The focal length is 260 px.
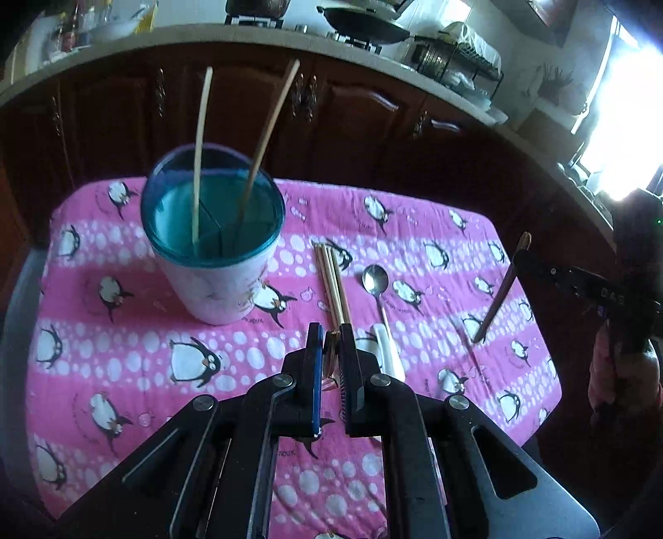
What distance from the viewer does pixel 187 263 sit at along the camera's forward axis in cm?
15.1

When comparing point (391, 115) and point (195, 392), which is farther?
point (391, 115)

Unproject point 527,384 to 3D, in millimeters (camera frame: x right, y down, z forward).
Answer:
(327, 186, 292)

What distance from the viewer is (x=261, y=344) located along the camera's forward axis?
9.54 inches

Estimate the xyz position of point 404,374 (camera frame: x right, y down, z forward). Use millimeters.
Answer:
(86, 116, 262)

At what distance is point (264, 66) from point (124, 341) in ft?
2.255

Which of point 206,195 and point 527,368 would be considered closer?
point 206,195

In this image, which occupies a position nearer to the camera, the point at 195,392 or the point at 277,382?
the point at 277,382

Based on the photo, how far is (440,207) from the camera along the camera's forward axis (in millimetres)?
441

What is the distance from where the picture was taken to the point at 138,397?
16.3 centimetres

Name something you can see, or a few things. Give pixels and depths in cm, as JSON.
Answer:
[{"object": "teal-rimmed holder", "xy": [215, 265], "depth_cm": 15.8}, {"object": "spoon", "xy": [376, 279], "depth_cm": 33.9}, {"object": "pink cloth", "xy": [125, 353], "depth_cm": 18.2}]

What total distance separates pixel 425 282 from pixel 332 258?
0.151 m

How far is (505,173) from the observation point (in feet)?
2.553

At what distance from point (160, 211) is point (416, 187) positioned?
1016mm

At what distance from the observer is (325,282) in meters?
0.313

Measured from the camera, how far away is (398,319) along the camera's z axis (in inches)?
12.24

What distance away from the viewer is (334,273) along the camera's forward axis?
1.068ft

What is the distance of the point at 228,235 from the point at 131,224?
176 mm
